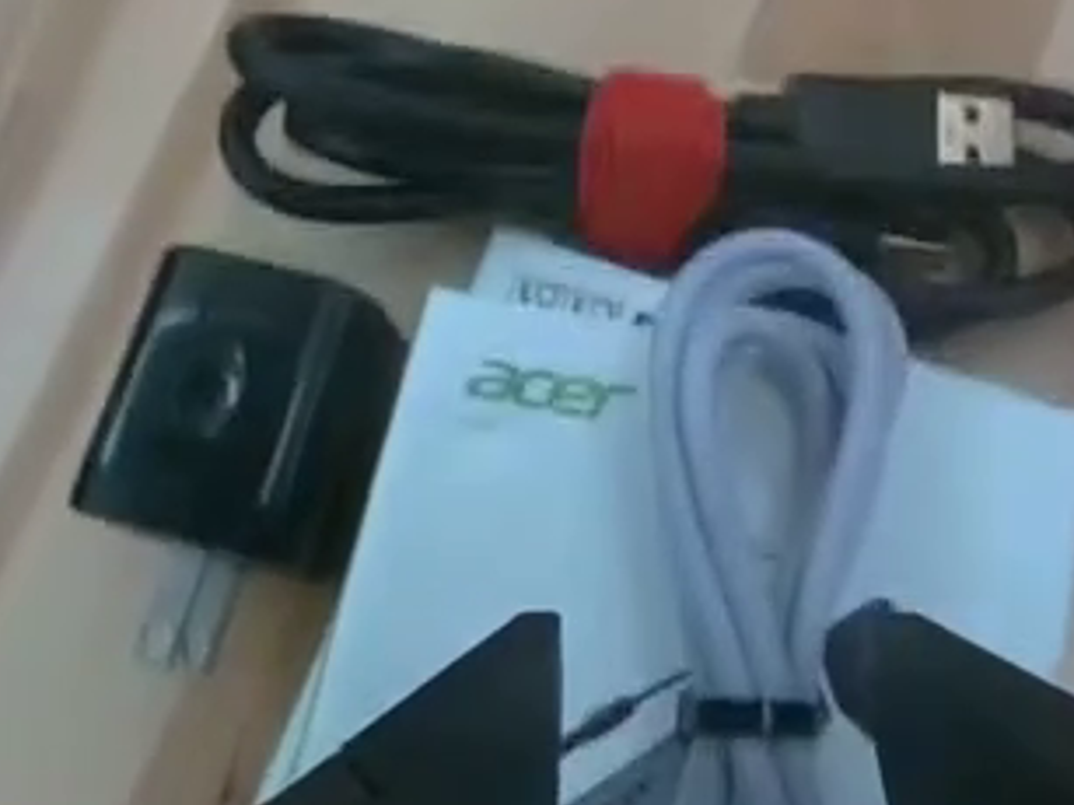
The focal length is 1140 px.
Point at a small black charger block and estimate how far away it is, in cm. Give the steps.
Position in the image: (246, 411)
Edge pixels: (203, 549), (285, 270)
Span in the image = √((285 - 203)² + (549 - 270)²) = 291 px
Real span ≈ 3.8 cm
Distance = focal length × real span / span in the image = 1140 × 3.8 / 291 = 14.9 cm
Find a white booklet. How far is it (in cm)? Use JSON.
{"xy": [512, 505], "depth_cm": 13.8}
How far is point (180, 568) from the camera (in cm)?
15.5
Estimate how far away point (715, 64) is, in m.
0.19
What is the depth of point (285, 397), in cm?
14.6
